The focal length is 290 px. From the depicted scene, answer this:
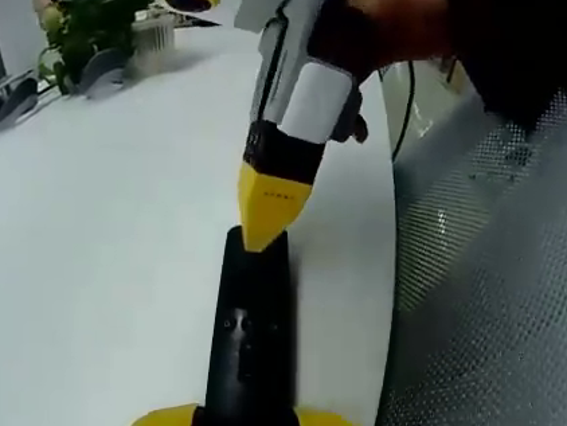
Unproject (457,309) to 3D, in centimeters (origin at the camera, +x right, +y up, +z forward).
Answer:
(10.1, -4.9, 13.3)

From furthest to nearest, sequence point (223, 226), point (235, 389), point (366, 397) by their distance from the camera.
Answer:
point (223, 226) > point (366, 397) > point (235, 389)

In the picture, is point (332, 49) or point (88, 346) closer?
point (332, 49)

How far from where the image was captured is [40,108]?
0.427 meters

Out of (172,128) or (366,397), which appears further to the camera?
(172,128)

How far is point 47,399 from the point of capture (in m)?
0.091

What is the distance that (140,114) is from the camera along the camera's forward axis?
1.099ft

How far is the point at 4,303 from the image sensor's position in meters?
0.126

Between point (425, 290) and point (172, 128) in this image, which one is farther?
point (172, 128)

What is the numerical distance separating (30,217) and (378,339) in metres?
0.306

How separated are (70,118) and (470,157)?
0.521 meters

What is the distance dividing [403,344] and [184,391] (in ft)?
0.416

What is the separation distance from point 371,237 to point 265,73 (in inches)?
5.09

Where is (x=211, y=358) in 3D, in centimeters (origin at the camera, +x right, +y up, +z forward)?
(-3.4, -6.9, 11.9)

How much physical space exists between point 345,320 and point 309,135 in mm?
102

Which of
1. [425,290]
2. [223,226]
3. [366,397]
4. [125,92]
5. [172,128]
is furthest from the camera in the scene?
[125,92]

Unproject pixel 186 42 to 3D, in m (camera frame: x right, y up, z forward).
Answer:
(-0.292, 0.584, 0.781)

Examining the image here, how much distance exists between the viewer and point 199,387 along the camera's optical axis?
0.381ft

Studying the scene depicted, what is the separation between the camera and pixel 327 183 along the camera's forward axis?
239 mm

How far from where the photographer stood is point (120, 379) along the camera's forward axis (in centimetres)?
11.1

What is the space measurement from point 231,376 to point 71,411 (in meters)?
0.099

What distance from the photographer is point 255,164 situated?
12.2cm

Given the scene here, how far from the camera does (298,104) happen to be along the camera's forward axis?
0.103m
